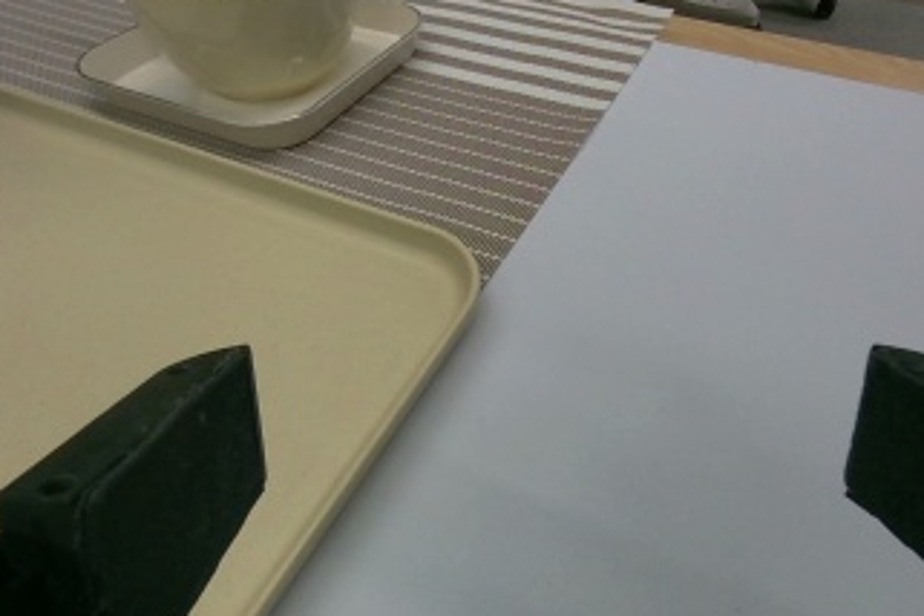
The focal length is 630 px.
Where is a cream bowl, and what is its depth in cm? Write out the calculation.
Pixel: (254, 35)
Opposite edges: (154, 41), (346, 41)
Size in the image = 346 - 154 = 192 px
Actual size ≈ 9.1 cm
Depth = focal length × actual size / size in the image = 630 × 9.1 / 192 = 29.9 cm
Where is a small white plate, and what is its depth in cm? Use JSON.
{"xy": [128, 67], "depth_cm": 35.5}
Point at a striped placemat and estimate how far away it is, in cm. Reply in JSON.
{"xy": [453, 148], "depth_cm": 30.6}
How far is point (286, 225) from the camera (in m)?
0.26
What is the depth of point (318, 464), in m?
0.19
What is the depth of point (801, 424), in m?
0.20
